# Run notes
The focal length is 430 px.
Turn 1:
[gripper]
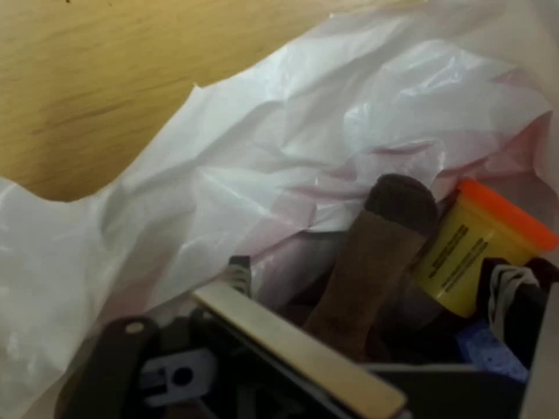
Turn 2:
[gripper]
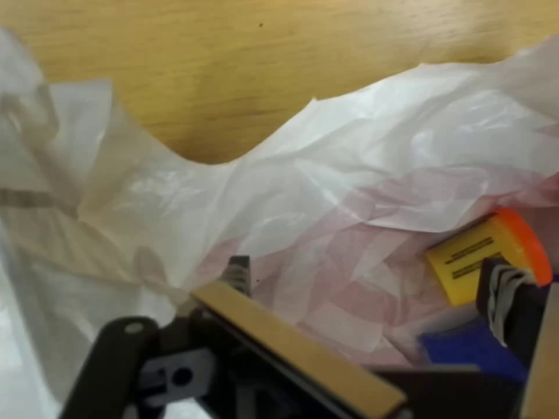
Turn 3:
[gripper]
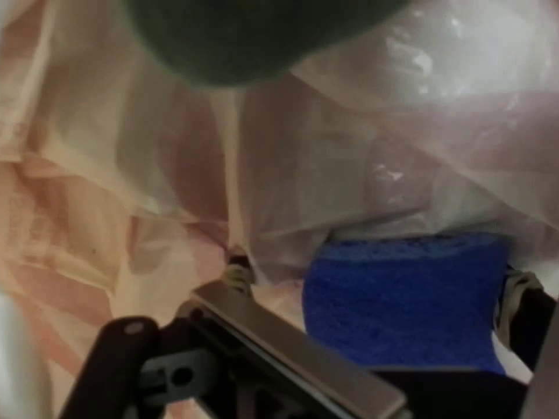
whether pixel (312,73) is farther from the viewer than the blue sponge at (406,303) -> Nope.
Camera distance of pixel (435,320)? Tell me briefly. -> Roughly 14.8 cm.
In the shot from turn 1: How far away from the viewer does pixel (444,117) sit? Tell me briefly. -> Looks like 18.2 cm.
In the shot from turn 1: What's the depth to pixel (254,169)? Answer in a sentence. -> Pixel (254,169) sits about 17.9 cm away.
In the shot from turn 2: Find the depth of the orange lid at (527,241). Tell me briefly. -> Depth: 23.5 cm.
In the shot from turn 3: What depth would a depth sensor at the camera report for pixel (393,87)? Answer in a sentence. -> Its depth is about 11.9 cm.
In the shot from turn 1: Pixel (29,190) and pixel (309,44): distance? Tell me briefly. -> Somewhere around 13.7 cm.
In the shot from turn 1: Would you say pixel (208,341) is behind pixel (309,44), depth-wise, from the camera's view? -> Nope.
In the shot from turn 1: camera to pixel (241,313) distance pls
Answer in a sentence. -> I'd say 10.4 cm.
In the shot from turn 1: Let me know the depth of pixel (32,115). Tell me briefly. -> Roughly 18.4 cm from the viewpoint.
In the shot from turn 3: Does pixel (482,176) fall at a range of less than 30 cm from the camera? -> Yep.
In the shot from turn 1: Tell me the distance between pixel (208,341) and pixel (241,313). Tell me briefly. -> roughly 1.1 cm
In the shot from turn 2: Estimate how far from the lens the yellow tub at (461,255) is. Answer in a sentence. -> The yellow tub at (461,255) sits about 25.7 cm away.
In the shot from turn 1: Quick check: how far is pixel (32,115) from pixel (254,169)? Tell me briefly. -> Just about 9.8 cm.
